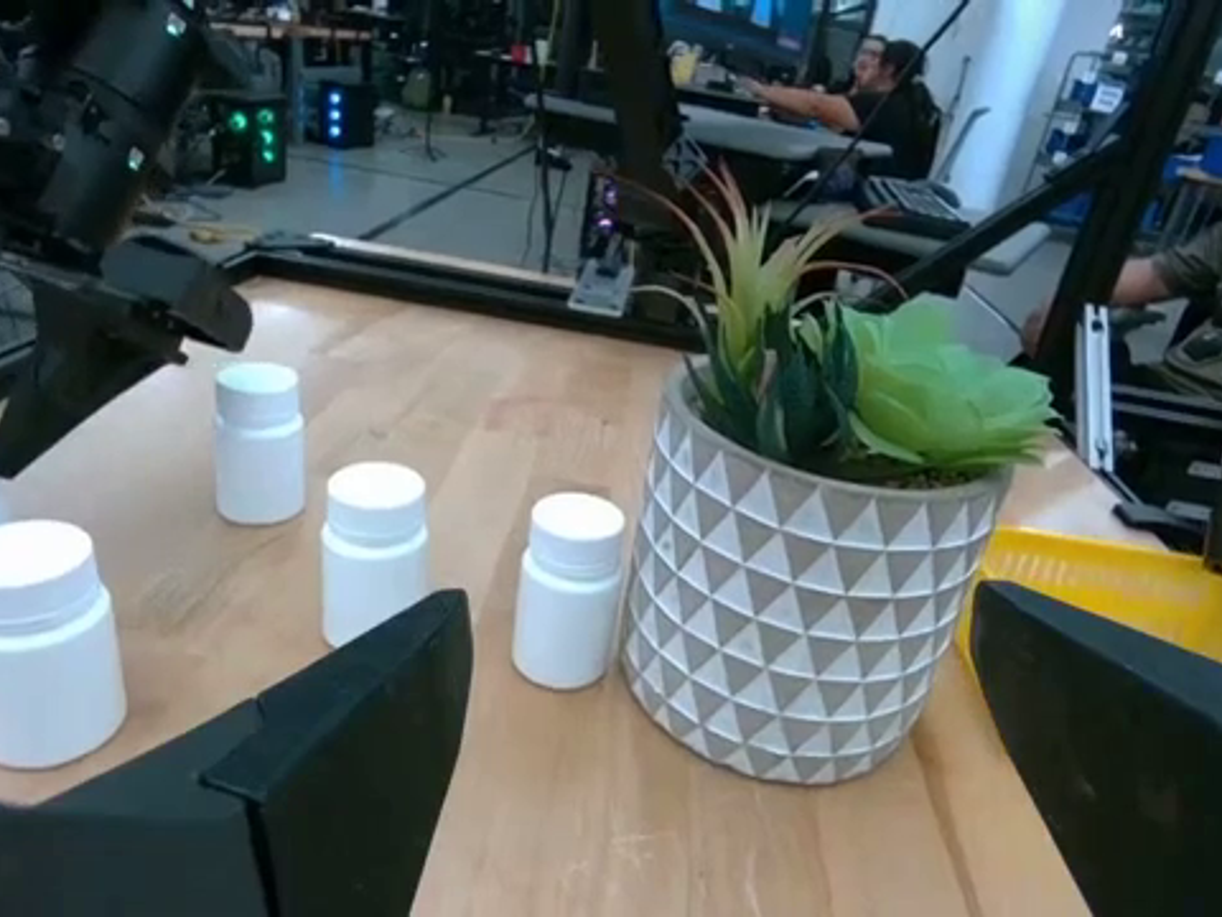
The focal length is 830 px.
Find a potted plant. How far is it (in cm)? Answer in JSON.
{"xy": [846, 431], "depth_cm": 25.6}
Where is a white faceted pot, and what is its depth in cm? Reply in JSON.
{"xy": [800, 569], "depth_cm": 26.4}
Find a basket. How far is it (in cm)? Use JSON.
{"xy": [1220, 615], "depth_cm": 38.3}
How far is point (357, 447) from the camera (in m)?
0.48
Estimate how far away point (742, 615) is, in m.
0.28
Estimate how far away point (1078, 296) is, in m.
0.71
